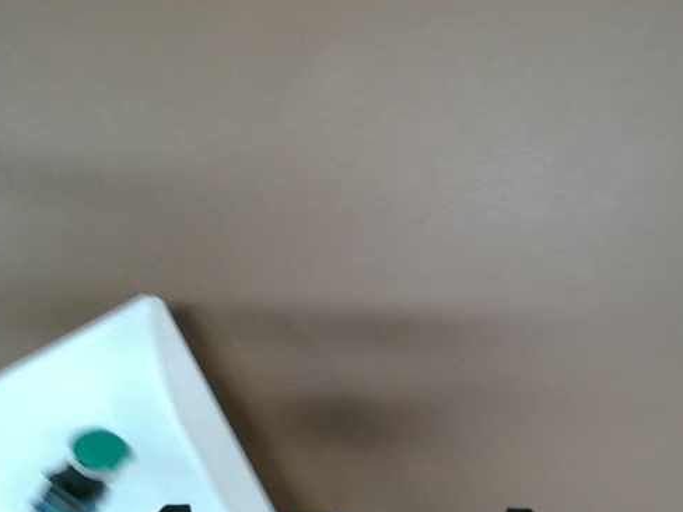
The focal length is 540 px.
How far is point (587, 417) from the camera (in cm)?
43.6
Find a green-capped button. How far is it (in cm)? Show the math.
Location: (98, 449)
Edge pixels: (83, 434), (117, 467)
Span in the image = sqrt((117 - 83)^2 + (467 - 434)^2) = 47 px
Actual span ≈ 3.4 cm
Distance from the camera = focal length * actual span / span in the image = 540 * 3.4 / 47 = 39.1 cm
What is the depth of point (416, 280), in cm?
43.0
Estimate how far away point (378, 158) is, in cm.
41.8
